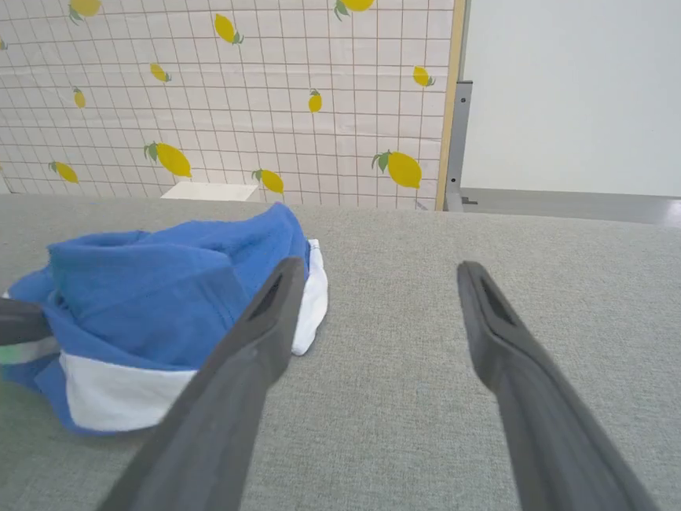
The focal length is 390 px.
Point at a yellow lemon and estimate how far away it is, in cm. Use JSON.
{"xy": [396, 162], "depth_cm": 92.6}
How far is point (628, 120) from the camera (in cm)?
96.4
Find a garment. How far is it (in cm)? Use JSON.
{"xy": [144, 293], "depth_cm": 20.5}
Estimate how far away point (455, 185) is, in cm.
109.3
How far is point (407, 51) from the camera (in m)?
0.80
